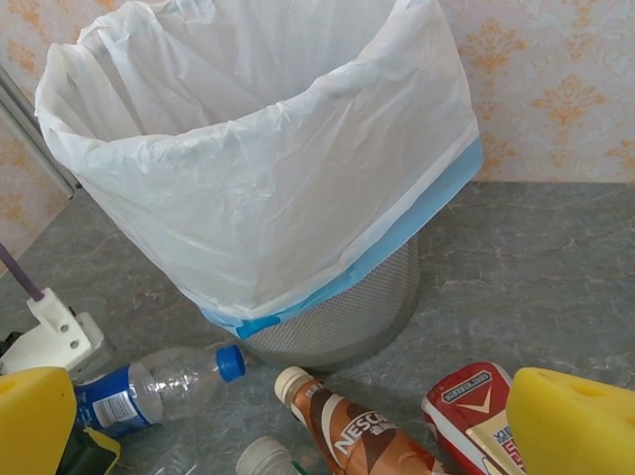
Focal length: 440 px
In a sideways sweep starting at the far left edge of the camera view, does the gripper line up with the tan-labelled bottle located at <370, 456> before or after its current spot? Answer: After.
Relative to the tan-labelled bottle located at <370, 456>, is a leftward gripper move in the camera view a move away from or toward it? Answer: Away from.
